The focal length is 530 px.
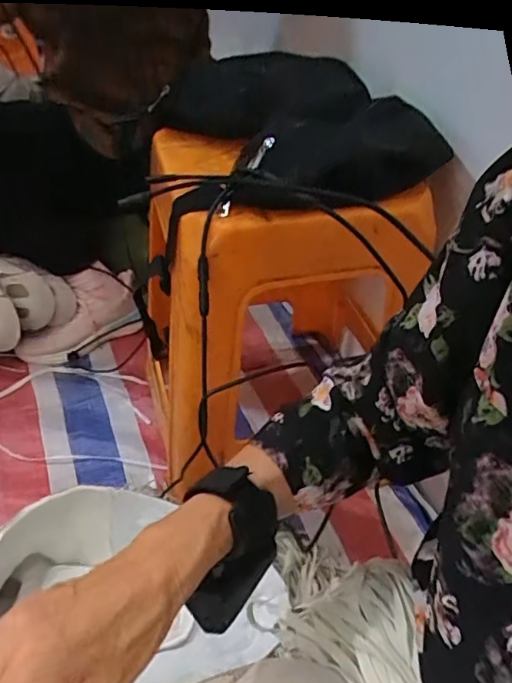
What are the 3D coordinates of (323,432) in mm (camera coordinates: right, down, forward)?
(46, 62, 357)

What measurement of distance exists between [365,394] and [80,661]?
0.219 m

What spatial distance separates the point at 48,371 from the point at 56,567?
21.11 inches

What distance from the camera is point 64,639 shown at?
0.239 m

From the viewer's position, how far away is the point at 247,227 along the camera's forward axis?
50.4 centimetres

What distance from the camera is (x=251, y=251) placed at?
1.692ft

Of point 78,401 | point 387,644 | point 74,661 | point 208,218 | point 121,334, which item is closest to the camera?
point 74,661

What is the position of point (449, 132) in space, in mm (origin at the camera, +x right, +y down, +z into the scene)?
(269, -290, 734)

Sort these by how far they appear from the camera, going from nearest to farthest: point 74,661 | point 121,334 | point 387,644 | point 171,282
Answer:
point 74,661, point 387,644, point 171,282, point 121,334

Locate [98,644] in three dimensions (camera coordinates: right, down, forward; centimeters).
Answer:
(-7.4, 14.1, 24.6)

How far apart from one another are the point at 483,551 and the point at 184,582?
153 mm

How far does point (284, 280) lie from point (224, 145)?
7.45 inches

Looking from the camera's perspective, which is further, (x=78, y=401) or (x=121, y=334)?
(x=121, y=334)

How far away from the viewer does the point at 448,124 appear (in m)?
0.729

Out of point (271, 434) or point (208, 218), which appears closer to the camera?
point (271, 434)

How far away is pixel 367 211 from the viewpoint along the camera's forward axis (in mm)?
536

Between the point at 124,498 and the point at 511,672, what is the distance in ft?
1.160

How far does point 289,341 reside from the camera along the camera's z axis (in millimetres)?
1051

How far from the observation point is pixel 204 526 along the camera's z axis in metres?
0.302

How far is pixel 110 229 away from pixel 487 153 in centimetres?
98.8

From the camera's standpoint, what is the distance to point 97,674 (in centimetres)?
24.8

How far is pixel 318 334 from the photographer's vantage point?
1.045 m

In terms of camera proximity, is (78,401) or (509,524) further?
(78,401)
